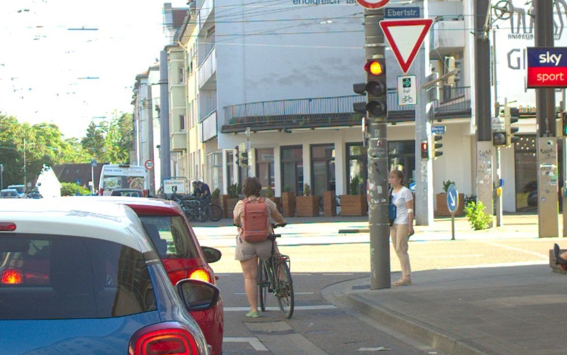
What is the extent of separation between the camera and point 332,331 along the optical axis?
18.3 meters

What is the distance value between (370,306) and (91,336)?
15.6 meters

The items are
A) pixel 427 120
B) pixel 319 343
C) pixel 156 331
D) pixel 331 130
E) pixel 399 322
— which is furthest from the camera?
pixel 331 130

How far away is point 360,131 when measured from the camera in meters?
70.6

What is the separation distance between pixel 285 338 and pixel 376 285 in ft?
24.1

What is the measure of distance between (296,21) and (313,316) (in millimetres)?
54324

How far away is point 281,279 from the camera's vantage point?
21.3 meters

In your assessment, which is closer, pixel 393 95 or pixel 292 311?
pixel 292 311

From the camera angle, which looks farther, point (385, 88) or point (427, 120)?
point (385, 88)

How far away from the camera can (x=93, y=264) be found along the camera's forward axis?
575cm

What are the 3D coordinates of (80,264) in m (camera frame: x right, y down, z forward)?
(-0.69, 0.29, 5.74)

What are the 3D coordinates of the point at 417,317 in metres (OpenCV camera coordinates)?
(1.44, 1.49, 18.18)

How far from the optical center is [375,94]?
7450cm

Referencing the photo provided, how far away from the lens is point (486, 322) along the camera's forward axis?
17.0m

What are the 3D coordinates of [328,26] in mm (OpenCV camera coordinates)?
(1971, -6534, 74313)

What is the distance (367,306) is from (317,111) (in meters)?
53.0

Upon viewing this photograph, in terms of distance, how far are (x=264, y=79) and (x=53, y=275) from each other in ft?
225

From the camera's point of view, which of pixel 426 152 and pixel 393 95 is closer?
pixel 426 152

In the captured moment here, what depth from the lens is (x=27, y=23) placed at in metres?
45.0

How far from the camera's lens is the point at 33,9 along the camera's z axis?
3906 centimetres

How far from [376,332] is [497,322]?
1.55m

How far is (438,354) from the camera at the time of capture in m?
15.5

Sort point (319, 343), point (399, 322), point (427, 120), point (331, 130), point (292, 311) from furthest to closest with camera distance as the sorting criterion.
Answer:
point (331, 130) > point (427, 120) > point (292, 311) > point (399, 322) > point (319, 343)
